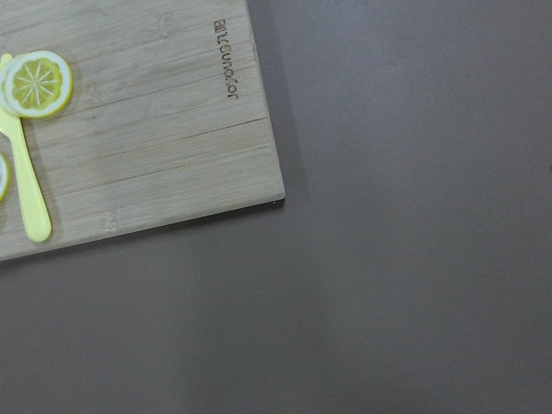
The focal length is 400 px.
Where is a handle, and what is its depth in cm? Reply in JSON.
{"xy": [37, 223], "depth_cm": 33.0}
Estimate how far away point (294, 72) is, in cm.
33.6
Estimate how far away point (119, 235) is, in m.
0.34
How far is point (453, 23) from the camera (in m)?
0.32
